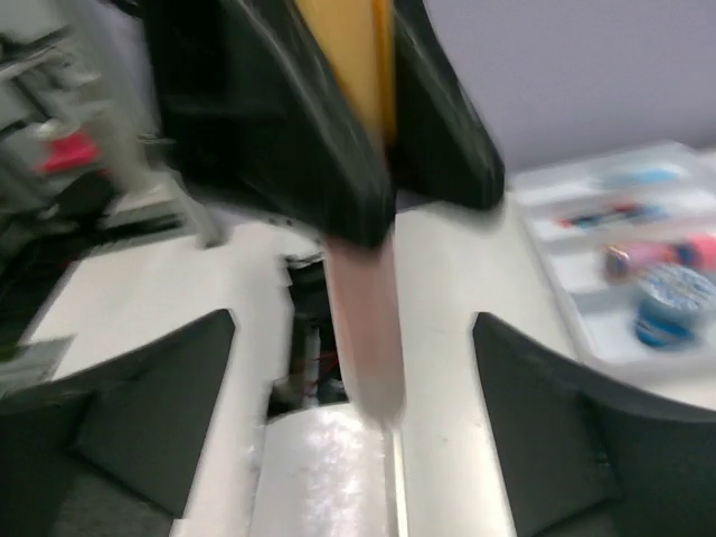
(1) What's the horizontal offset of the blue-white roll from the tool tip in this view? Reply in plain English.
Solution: Approximately 0.311m to the right.
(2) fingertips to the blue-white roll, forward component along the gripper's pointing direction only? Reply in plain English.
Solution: Roughly 0.172m.
